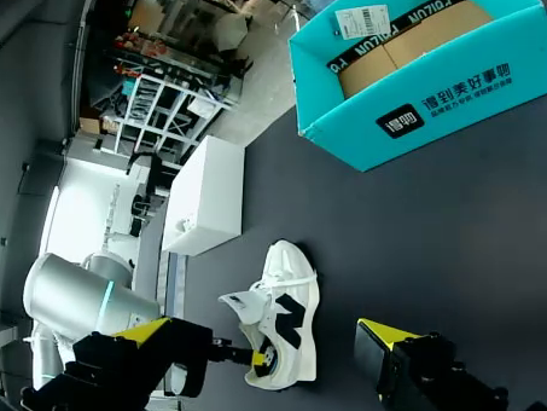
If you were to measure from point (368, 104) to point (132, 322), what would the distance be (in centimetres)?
39.6

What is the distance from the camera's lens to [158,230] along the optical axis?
176.4 centimetres

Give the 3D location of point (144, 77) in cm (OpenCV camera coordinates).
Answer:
(-167.0, -173.3, 273.9)

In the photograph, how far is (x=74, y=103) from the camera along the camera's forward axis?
3330mm

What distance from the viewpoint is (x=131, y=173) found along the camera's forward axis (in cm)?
344.6

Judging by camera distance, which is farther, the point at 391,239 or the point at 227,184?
the point at 227,184

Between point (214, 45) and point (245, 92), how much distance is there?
1.794 m

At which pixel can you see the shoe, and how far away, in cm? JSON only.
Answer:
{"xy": [290, 318], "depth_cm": 41.0}

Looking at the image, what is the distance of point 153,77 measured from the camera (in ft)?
9.130

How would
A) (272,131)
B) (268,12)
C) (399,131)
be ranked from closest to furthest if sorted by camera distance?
1. (399,131)
2. (272,131)
3. (268,12)

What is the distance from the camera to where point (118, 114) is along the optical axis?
3.324 m

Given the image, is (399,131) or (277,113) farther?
(277,113)

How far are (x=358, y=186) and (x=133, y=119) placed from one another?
4.129m

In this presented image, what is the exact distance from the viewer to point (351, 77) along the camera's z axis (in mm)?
498

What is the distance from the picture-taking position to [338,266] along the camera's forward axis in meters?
0.429

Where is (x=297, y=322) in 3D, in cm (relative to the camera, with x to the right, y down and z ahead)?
(4.4, 20.5, 41.3)

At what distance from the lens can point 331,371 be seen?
365 millimetres

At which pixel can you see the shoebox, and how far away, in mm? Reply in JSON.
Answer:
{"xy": [429, 65], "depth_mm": 213}

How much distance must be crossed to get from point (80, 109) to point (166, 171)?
248.3cm
